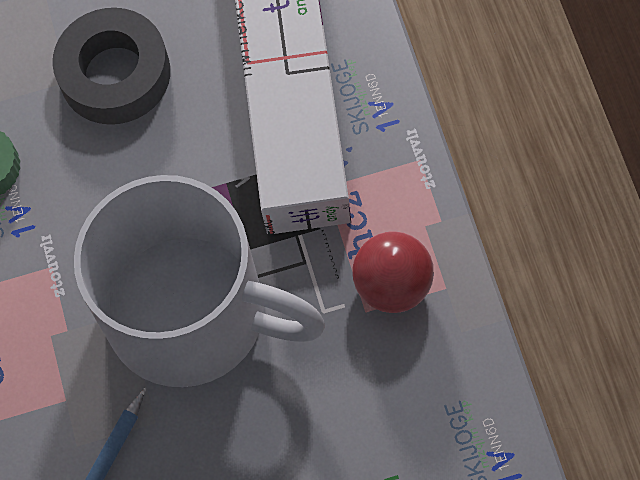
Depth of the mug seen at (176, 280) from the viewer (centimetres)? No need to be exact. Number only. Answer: 81
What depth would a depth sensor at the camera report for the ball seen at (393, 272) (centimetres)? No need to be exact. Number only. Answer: 77
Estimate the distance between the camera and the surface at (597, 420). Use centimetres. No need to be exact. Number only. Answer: 169
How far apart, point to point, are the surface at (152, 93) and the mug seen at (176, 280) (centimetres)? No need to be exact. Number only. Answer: 10
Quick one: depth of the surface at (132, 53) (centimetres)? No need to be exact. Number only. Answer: 86
